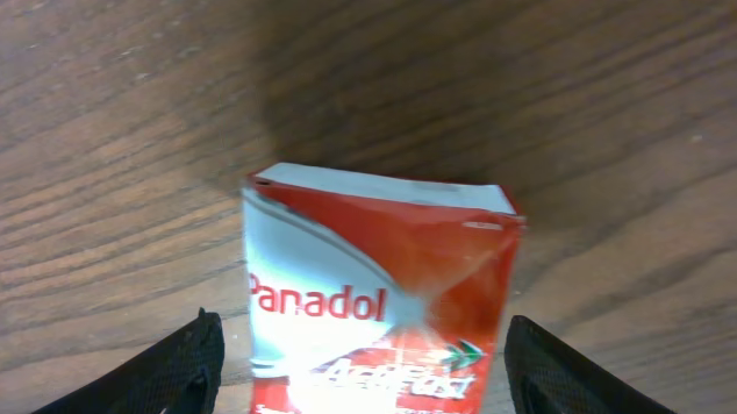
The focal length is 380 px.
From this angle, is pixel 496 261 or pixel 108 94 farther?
pixel 108 94

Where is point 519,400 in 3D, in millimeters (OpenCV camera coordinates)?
(35, 46, 88)

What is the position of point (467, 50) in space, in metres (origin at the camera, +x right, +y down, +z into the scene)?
(0.029, -0.046, 0.110)

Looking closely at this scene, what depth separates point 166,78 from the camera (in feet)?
0.386

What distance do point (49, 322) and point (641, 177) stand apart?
0.709 ft

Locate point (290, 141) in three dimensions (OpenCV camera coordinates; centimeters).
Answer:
(-2.5, -2.1, 12.0)

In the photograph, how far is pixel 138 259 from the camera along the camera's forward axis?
134mm

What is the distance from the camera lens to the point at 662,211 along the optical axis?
0.118 metres

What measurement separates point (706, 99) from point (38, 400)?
0.262m

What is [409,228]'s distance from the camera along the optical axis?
8.4 centimetres

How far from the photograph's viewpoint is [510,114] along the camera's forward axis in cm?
11.3

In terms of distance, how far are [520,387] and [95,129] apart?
14.7 centimetres

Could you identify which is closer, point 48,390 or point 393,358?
point 393,358

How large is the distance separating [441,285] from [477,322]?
1.3cm

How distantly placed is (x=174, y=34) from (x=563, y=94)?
119 mm

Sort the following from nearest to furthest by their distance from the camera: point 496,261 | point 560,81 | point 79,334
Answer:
1. point 496,261
2. point 560,81
3. point 79,334

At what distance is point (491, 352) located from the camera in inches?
3.63

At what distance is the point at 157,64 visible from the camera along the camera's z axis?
117mm

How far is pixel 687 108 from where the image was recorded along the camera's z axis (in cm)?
11.0

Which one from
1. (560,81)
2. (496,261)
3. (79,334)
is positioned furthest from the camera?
(79,334)

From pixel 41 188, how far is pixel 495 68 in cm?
15.7

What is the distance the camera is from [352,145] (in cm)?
11.9

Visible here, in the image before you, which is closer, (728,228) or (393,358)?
(393,358)
